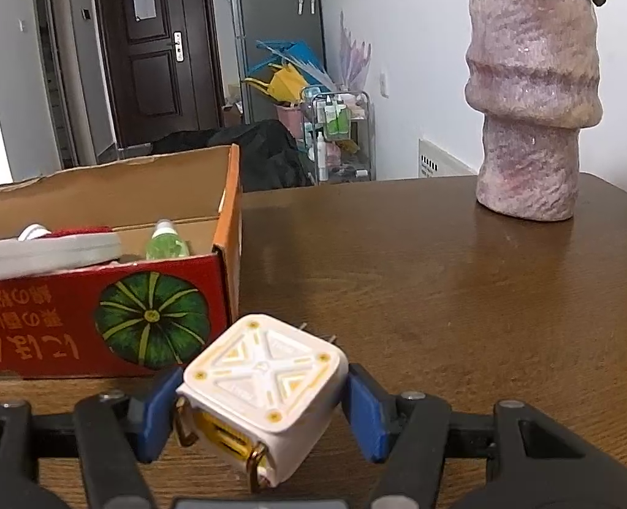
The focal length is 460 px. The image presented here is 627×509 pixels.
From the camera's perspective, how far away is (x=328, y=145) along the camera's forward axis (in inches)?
74.46

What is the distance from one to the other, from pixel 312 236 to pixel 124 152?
426.7 cm

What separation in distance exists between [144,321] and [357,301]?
0.450 ft

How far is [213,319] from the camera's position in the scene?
21.6 cm

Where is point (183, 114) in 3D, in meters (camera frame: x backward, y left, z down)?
(-4.378, 1.301, -1.438)

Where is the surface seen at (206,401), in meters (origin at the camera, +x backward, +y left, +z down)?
(-0.113, 0.028, 0.039)

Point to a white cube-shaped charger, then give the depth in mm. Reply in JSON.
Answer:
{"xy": [263, 397], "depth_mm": 116}

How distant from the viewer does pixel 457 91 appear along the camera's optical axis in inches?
43.05

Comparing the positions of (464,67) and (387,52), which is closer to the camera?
(464,67)

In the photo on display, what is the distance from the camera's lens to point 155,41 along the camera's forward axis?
4009 millimetres

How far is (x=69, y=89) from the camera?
10.917 ft

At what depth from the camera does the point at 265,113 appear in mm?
2803

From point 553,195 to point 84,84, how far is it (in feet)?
13.686

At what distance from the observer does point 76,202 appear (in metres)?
0.401

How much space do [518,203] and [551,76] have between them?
123mm

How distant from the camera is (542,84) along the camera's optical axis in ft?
1.086

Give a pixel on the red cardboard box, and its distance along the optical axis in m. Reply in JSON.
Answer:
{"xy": [29, 334], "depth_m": 0.206}

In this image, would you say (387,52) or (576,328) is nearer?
(576,328)

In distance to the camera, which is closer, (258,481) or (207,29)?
(258,481)
